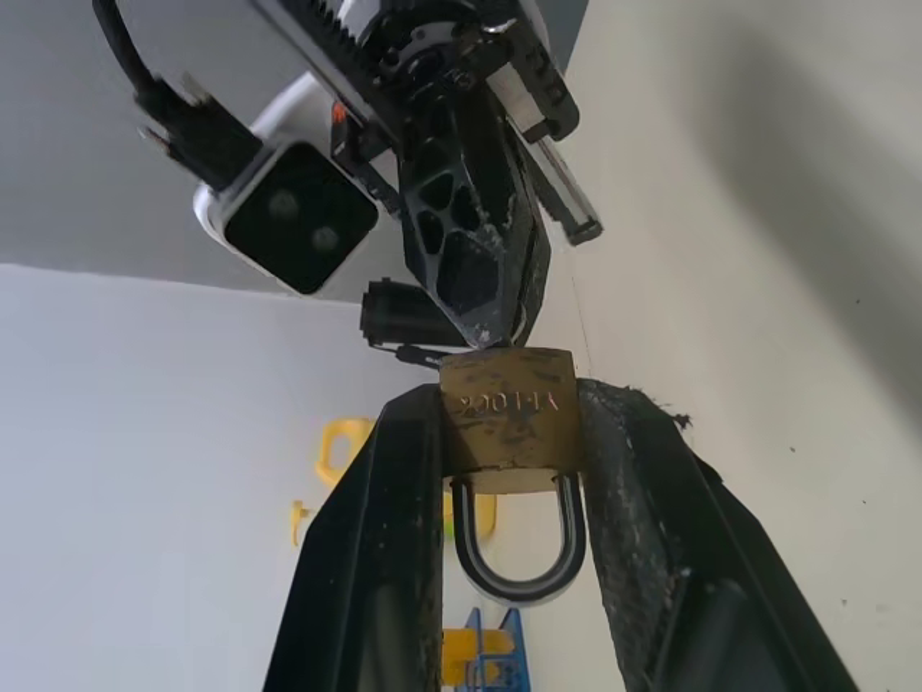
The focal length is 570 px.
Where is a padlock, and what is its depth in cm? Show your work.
Pixel: (510, 402)
Opposite edges: (507, 349), (522, 603)
Size in pixels = √((522 − 507)² + (603 − 349)²) = 254 px
Physical size ≈ 4.3 cm
Depth = focal length × physical size ÷ size in pixels = 570 × 4.3 ÷ 254 = 9.6 cm
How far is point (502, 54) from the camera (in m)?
0.121
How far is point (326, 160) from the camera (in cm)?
16.7
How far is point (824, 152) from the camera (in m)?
0.226
